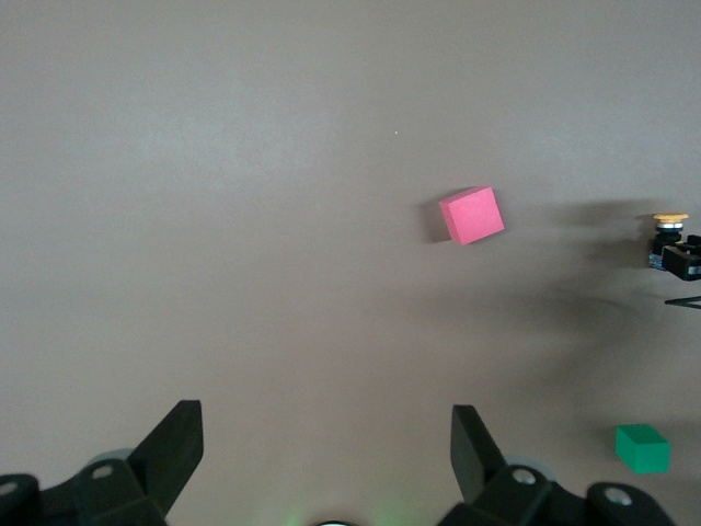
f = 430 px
Q1. So which is further, the point at [253, 320] or the point at [29, 488]?
A1. The point at [253, 320]

Q2. how far apart the point at [253, 320] and the point at [671, 251]
A2. 0.588 metres

Q3. From the point at [29, 488], how far is the point at [655, 267]?
A3. 0.726 metres

Q4. Find the depth of the point at [602, 162].
A4. 0.594 metres

Q5. How far off is the point at [655, 267] from whoever took this picture?
A5. 0.610 metres

